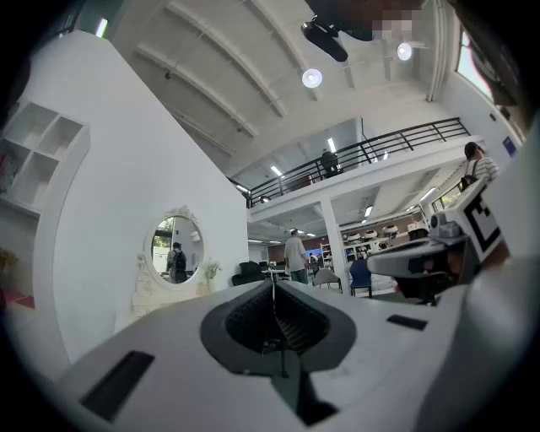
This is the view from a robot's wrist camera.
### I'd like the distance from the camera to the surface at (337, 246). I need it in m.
Approximately 2.47 m.

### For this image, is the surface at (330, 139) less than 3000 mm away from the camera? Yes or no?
No.

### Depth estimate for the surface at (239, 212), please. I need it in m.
Approximately 1.70 m.

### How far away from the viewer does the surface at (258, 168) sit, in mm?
Approximately 5689 mm.

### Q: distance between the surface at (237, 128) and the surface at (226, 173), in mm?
Approximately 2205 mm.

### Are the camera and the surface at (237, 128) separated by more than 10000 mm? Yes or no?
No.

